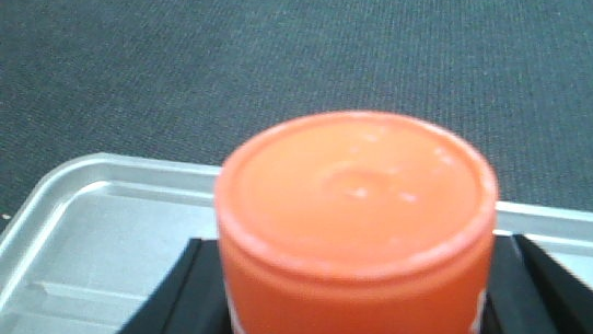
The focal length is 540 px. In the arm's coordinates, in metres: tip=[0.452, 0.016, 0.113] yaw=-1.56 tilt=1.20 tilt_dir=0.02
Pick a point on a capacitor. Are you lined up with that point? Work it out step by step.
Capacitor: at (356, 210)
Going straight down, the gripper lands at: (351, 259)
Gap right in the picture ~ 0.000 m
Gap up in the picture ~ -0.020 m, ignoring height (the point only appears above the landing spot because of the viewpoint)
Picture right, in the arm's axes = (cos(yaw), sin(yaw)) = (cos(-1.56), sin(-1.56)) = (0.011, -1.000)
Picture up, in the arm's axes = (-sin(yaw), cos(yaw)) = (1.000, 0.011)
Move = gap right * picture right + gap up * picture up = 0.000 * (0.011, -1.000) + (-0.020) * (1.000, 0.011) = (-0.020, 0.000) m
Target = tip + move = (0.452, 0.016) + (-0.020, 0.000) = (0.432, 0.016) m
Distance to move = sqrt((-0.020)**2 + 0.000**2) = 0.02000 m
Lined up (within 0.02 m)? 0.02000 >= 0.02, so no
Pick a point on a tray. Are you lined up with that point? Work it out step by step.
Tray: at (100, 231)
Going straight down, the gripper lands at: (351, 259)
Gap right in the picture ~ -0.079 m
Gap up in the picture ~ 0.035 m
Picture right, in the arm's axes = (cos(yaw), sin(yaw)) = (cos(-1.56), sin(-1.56)) = (0.011, -1.000)
Picture up, in the arm's axes = (-sin(yaw), cos(yaw)) = (1.000, 0.011)
Move = gap right * picture right + gap up * picture up = -0.079 * (0.011, -1.000) + 0.035 * (1.000, 0.011) = (0.034, 0.079) m
Target = tip + move = (0.452, 0.016) + (0.034, 0.079) = (0.486, 0.095) m
Distance to move = sqrt(0.034**2 + 0.079**2) = 0.086 m
Lined up (within 0.02 m)? 0.086 >= 0.02, so no
